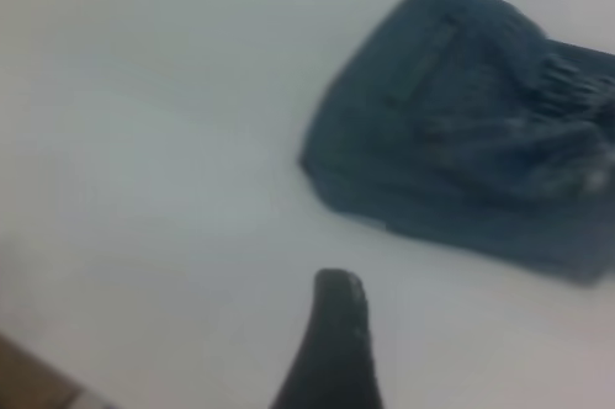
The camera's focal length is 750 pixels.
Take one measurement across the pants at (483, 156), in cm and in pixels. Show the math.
True size ≈ 20.8 cm
Endpoints: (458, 247), (524, 16)
Apparent size = √((524 − 458)² + (247 − 16)²) = 240 px
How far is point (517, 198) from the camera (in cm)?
57.8
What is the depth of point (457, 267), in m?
0.601
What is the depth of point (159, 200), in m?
0.668
